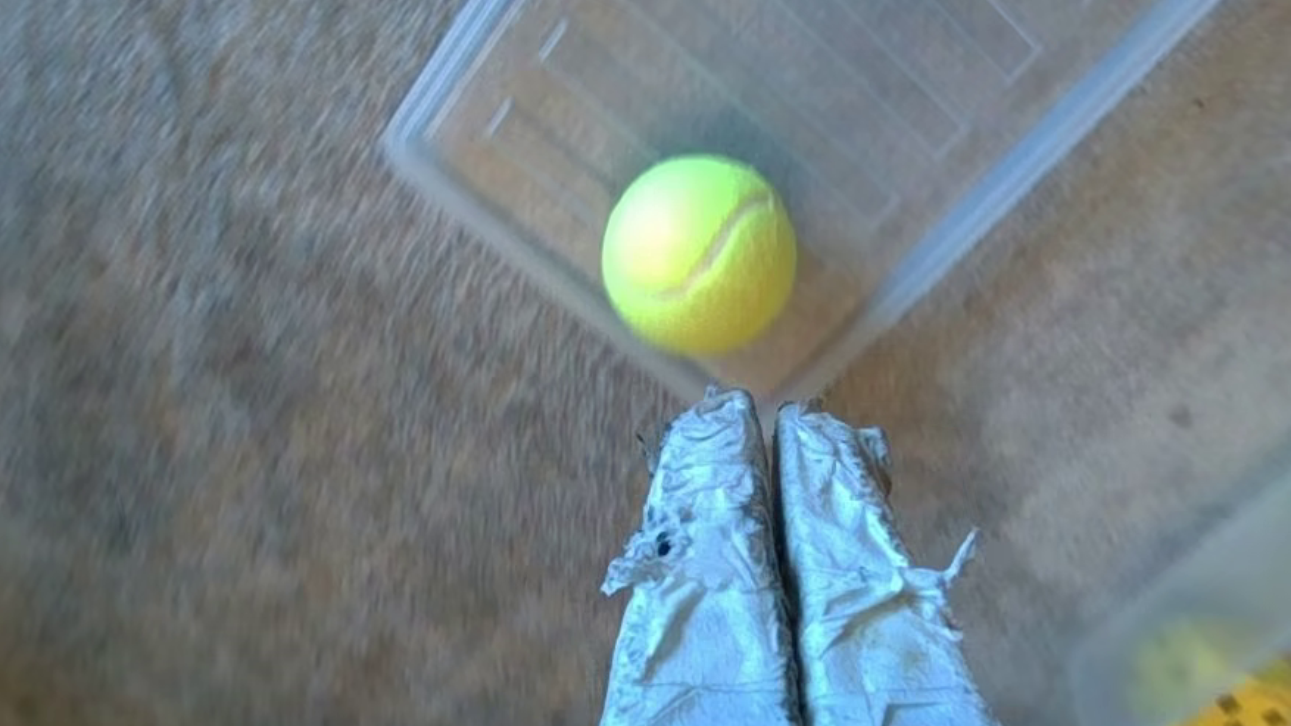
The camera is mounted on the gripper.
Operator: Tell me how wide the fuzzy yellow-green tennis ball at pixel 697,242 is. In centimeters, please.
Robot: 6.3
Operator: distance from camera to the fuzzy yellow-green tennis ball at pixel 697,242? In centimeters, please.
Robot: 29.4
